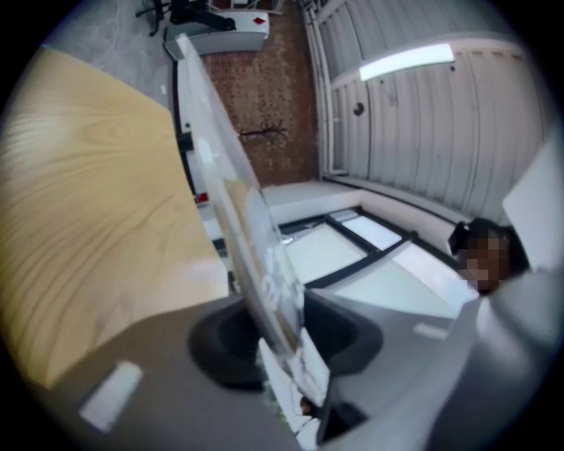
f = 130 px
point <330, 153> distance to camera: 214.8 cm
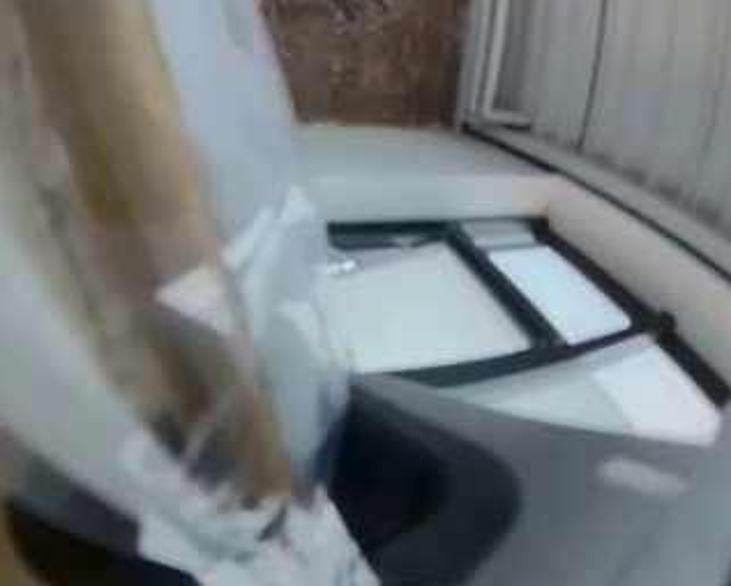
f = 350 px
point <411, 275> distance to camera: 175.1 cm
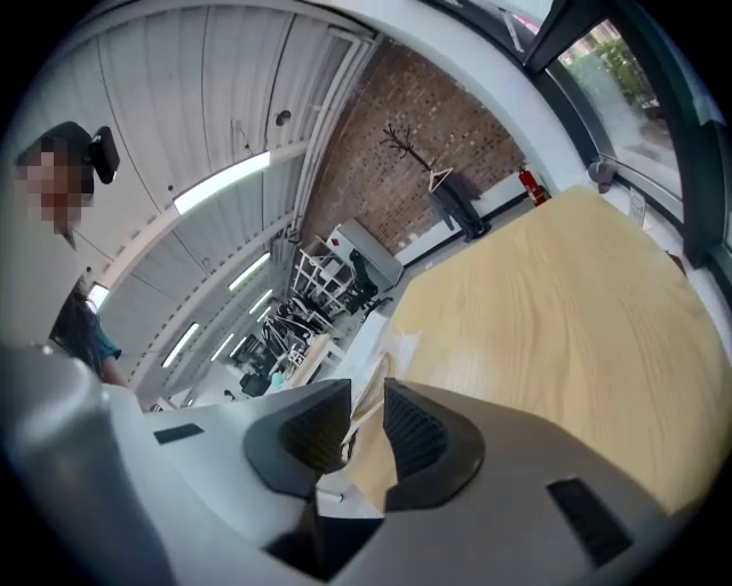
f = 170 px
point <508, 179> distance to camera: 146.7 cm
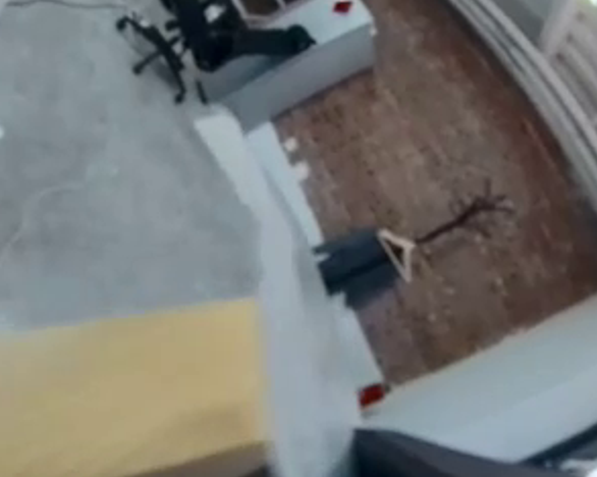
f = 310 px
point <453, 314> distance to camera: 209.0 cm
